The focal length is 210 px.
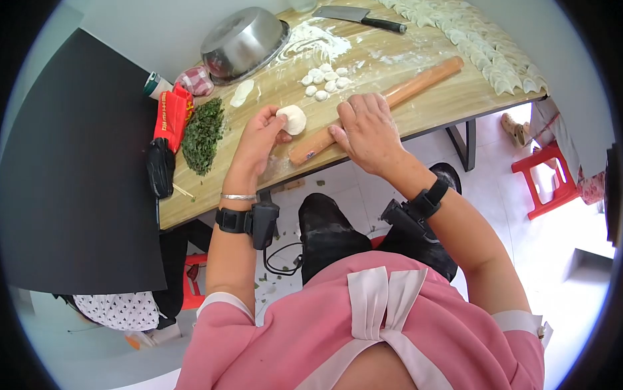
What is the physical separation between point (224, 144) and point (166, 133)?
276mm

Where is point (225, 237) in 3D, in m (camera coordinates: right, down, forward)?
(-0.132, 0.066, 0.294)

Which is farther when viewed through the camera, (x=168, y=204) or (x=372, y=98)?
(x=168, y=204)

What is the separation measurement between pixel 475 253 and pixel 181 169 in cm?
66.1

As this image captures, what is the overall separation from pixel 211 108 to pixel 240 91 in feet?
0.286

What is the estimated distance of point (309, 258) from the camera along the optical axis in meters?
0.505

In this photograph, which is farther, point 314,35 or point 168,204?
point 168,204

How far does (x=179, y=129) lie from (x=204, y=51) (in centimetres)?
23.3

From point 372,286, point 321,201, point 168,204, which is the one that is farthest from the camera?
point 321,201

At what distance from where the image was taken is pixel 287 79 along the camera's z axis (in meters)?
0.406

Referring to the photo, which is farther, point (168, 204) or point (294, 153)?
point (168, 204)

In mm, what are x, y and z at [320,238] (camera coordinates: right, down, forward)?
(23, 113, 535)

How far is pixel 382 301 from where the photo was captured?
202mm

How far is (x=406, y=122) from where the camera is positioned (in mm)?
305

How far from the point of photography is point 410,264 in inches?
13.72

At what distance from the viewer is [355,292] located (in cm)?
23.2

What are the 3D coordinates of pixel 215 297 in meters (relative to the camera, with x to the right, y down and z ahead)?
(-0.138, 0.148, 0.246)

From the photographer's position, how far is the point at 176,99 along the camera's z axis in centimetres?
42.9

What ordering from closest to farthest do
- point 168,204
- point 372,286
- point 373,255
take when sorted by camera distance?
1. point 372,286
2. point 373,255
3. point 168,204

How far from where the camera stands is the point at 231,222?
29.1cm

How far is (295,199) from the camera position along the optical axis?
111.8cm

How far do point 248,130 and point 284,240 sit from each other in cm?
90.0

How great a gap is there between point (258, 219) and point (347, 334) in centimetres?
20.1
